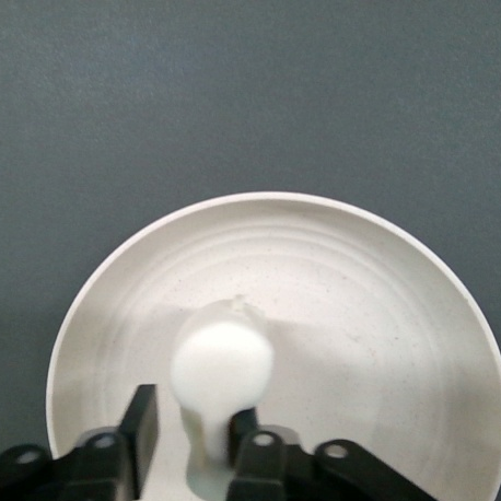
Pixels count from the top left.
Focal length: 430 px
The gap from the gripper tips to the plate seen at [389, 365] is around 3.7in.
